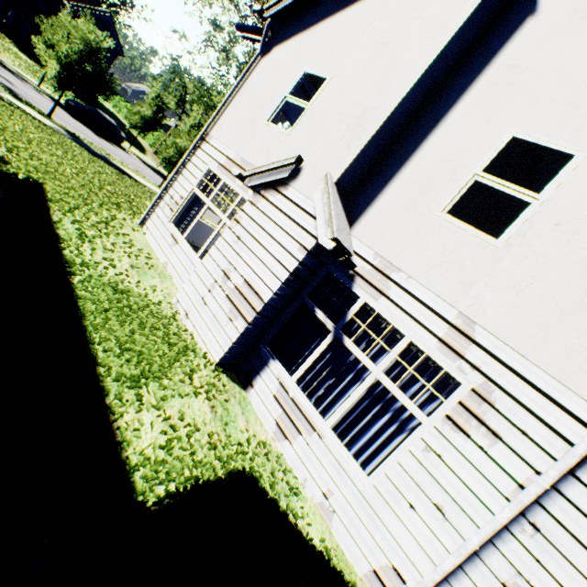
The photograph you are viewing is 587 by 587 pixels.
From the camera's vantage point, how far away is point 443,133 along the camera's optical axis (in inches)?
191

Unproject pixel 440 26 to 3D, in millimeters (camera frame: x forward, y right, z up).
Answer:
(4711, 2363, 4291)

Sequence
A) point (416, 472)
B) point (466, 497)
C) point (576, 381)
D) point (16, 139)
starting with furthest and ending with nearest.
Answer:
1. point (16, 139)
2. point (416, 472)
3. point (466, 497)
4. point (576, 381)

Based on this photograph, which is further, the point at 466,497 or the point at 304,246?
the point at 304,246

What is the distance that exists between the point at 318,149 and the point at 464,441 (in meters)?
5.06

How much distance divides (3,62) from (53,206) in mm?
29575

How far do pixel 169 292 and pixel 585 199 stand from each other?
24.0 ft

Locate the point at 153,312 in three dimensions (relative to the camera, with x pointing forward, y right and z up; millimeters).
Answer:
(5348, -2548, -343)

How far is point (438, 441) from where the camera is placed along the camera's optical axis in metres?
3.79

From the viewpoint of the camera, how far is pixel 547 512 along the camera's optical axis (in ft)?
10.3

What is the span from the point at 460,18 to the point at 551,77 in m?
1.64

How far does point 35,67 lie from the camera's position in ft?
99.0

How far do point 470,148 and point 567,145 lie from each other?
114cm

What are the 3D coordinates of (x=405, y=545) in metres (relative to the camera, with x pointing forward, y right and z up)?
(3.69, 1.41, -3.16)

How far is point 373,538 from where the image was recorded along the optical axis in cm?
388

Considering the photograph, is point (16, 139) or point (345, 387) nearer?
point (345, 387)

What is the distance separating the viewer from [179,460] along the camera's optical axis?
3.14 metres

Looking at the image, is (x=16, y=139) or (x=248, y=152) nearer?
(x=248, y=152)

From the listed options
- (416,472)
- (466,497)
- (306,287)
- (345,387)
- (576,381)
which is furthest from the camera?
(306,287)

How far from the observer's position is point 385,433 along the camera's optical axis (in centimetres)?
441

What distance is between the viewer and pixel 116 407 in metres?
3.25

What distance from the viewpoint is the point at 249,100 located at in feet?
25.9

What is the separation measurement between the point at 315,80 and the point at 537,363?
9913 millimetres
